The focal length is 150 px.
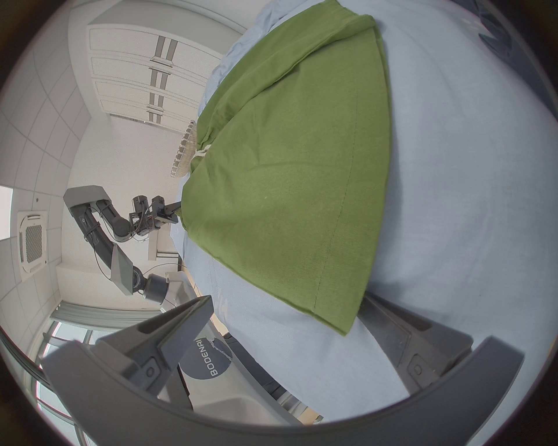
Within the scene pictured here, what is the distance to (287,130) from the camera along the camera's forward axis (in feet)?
0.422

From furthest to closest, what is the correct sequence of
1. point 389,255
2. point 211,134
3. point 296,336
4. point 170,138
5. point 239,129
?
point 170,138 > point 211,134 > point 239,129 > point 296,336 > point 389,255

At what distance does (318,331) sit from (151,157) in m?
3.202

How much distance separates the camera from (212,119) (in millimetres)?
243

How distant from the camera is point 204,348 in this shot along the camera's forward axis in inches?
6.71

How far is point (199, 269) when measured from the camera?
27.4 centimetres

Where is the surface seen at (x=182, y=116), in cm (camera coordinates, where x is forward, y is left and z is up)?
(154.8, 129.3, 143.9)

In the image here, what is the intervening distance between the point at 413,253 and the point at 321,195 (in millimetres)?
61

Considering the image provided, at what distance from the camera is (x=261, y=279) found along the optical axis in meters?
0.102

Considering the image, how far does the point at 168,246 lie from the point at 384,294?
380.4 centimetres

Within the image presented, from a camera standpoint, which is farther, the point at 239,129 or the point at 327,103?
the point at 239,129

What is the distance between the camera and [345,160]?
84 mm

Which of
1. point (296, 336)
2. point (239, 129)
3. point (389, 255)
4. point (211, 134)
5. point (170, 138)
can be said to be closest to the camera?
point (389, 255)

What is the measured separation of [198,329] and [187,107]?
2.256 m

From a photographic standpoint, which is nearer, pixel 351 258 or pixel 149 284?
pixel 351 258

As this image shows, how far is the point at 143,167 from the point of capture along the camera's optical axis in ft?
6.768

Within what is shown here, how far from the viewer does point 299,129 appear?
11.8cm

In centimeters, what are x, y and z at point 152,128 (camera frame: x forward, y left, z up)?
(168.3, 197.5, 148.7)

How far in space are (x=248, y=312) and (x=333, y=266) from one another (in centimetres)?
10.7

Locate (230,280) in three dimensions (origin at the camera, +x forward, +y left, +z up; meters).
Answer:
(0.169, 0.057, -0.068)

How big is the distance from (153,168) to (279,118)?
3.197 m

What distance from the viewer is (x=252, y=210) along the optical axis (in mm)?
151

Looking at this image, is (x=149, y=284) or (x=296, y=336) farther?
(x=149, y=284)
